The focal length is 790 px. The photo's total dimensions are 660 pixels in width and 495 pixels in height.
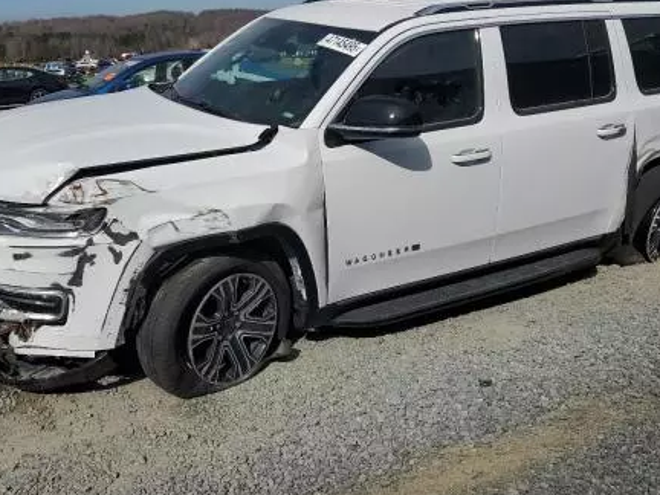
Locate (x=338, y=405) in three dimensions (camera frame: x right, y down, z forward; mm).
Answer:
(39, 756, 3807)

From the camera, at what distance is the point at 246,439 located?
3.54m

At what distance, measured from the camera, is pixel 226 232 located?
3587mm

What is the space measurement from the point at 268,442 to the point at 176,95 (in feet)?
7.23

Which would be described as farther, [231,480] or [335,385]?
[335,385]

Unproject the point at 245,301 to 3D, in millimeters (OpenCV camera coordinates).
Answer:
(-411, 262, 3821)

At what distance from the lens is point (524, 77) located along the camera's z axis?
4.46 meters

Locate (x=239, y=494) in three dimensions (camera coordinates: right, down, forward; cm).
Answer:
(-36, 98, 317)

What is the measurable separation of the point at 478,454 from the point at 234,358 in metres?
1.25

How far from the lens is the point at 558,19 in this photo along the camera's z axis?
4632mm

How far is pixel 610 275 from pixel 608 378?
5.17 ft

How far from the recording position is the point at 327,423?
366cm

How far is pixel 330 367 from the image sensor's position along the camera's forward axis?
417 centimetres

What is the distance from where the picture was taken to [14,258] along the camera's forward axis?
11.0ft

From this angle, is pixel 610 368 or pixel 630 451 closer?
pixel 630 451

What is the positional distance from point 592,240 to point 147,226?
9.64 feet

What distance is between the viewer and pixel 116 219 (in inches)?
132

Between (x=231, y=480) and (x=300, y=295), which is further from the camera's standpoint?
(x=300, y=295)

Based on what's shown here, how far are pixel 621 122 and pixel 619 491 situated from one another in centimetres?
252

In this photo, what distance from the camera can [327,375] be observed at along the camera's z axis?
13.4ft

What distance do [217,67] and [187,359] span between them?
1.98 meters
